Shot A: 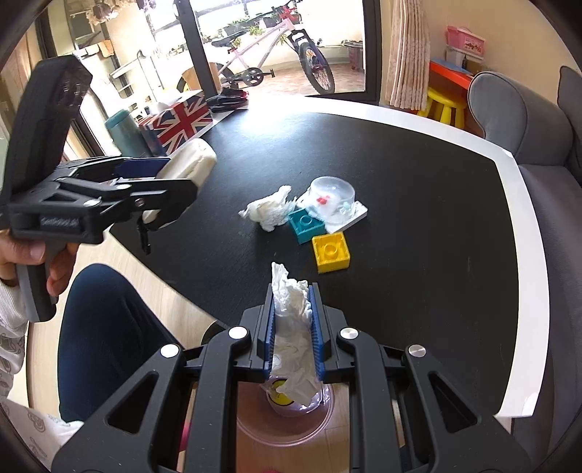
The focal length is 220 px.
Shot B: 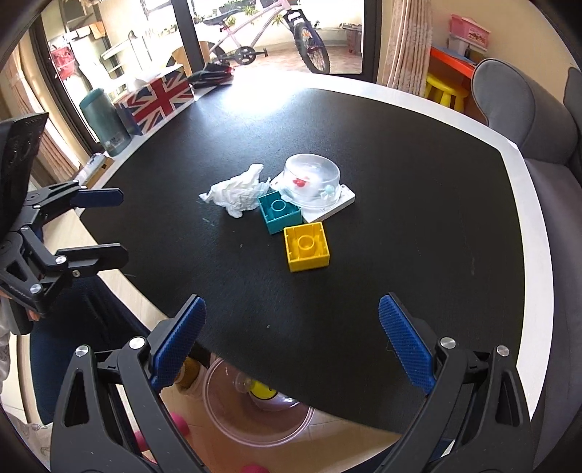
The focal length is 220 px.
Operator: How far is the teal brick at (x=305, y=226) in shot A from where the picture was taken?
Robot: 0.237 meters
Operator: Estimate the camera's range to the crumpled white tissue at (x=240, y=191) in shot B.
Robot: 0.200 meters
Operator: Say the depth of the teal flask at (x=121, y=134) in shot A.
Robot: 0.332 meters
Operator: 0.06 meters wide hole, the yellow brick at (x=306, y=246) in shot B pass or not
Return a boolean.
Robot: True
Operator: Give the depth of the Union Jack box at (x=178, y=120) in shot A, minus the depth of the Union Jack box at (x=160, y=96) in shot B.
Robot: 0.068 meters
